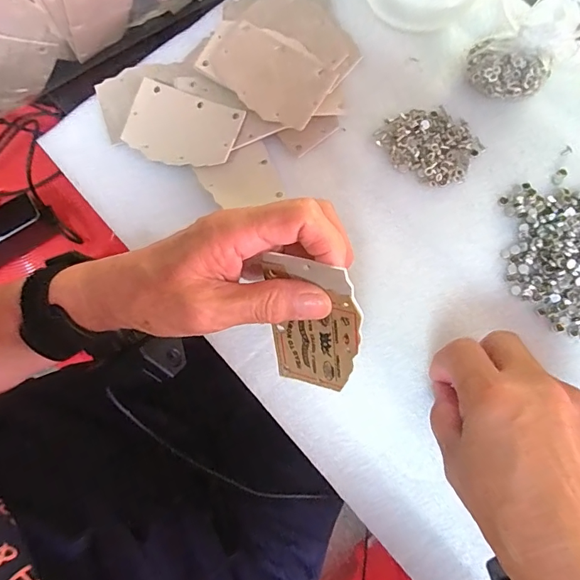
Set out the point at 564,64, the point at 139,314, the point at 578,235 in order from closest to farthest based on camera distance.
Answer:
the point at 139,314
the point at 578,235
the point at 564,64

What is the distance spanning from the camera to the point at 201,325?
21.3 cm

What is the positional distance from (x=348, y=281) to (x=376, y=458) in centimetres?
13.4

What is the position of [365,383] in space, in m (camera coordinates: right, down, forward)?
(0.050, 0.062, 0.286)

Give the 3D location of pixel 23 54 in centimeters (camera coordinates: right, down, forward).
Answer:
(-19.4, -17.2, 31.5)

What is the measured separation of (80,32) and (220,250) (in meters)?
0.252

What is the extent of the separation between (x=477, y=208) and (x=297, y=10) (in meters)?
0.206

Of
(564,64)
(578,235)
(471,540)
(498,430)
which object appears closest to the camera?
(498,430)

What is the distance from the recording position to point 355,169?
321 mm

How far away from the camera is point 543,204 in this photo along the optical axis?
30.4 cm

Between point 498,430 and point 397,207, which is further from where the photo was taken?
point 397,207

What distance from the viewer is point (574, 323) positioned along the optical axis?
284 millimetres

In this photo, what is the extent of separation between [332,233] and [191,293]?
7.4cm

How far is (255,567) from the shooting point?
36.3 centimetres

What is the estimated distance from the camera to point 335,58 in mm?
320

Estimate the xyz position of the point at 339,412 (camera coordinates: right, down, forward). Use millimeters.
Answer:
(32, 80, 284)

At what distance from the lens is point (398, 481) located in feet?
0.893

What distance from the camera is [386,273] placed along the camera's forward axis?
0.301 m

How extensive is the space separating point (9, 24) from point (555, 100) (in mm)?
397

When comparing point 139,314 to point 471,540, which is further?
point 471,540

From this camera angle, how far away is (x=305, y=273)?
0.219 m

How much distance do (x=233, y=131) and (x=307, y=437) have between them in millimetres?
220
